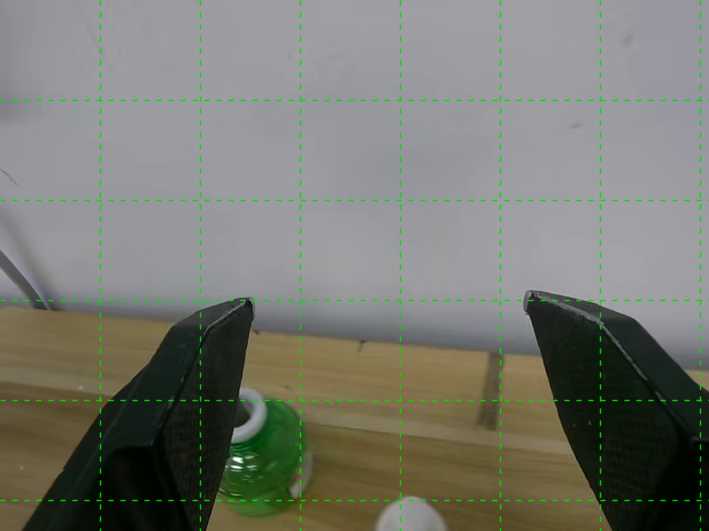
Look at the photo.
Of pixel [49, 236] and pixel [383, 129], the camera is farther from pixel [49, 236].
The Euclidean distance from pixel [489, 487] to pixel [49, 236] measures 288 mm.
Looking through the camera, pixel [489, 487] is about 180 mm away.
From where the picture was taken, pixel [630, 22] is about 142 mm away.
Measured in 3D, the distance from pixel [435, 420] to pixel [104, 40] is 227 mm.
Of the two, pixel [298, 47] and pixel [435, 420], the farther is pixel [435, 420].
